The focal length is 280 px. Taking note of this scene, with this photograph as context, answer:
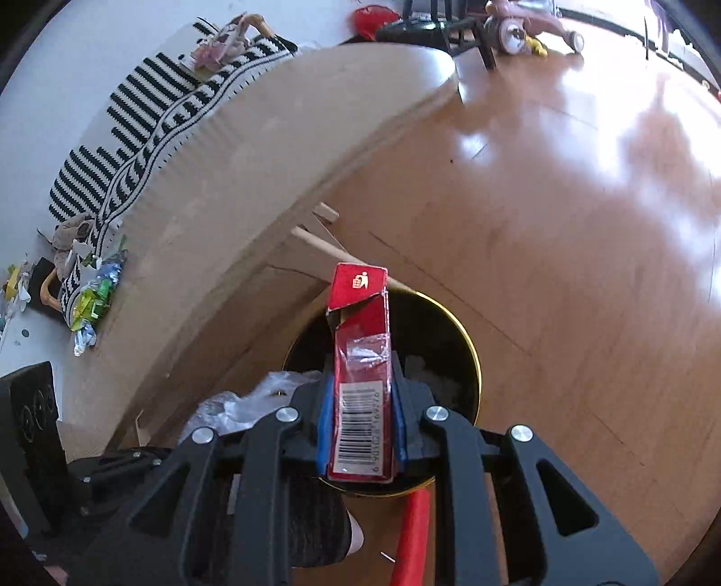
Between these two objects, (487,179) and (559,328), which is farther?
(487,179)

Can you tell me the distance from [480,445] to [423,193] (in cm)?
72.8

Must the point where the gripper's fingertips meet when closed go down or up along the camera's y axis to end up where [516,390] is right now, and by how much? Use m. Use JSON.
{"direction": "down", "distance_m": 0.149}

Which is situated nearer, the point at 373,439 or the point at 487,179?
the point at 373,439

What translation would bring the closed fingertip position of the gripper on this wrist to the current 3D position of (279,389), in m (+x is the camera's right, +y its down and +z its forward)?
(-0.057, 0.027, 0.045)

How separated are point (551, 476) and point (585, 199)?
0.782 m

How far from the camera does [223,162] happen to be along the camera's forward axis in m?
0.255

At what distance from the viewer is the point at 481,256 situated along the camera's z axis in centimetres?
58.5

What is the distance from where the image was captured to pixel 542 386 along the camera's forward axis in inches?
17.32

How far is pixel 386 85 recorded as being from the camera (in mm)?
188

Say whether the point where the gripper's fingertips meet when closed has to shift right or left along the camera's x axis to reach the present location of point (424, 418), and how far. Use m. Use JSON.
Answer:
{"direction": "right", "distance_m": 0.018}

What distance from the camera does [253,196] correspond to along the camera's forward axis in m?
0.189

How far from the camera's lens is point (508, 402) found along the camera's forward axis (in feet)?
1.501

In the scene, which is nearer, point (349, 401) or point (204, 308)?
point (349, 401)

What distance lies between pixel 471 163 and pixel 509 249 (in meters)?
0.302

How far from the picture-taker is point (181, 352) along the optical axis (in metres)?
0.183

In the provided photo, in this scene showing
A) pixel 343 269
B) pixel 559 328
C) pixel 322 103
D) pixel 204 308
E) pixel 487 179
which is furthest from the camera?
pixel 487 179

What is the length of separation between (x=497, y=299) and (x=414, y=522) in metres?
0.465

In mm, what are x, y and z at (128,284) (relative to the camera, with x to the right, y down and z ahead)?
(-310, -15, 268)

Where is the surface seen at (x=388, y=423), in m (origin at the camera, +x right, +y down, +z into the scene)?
(0.009, 0.045, 0.091)

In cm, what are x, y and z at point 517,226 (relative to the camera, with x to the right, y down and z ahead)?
(37.3, -16.7, 57.5)

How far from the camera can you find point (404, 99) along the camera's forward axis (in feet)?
0.550

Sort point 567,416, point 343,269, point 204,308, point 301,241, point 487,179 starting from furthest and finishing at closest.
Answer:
point 487,179 → point 567,416 → point 301,241 → point 204,308 → point 343,269

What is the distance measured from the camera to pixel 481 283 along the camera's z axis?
0.564 m

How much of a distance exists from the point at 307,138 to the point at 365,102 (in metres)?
0.056

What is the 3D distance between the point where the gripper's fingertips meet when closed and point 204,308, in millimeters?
122

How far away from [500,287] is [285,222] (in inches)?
20.13
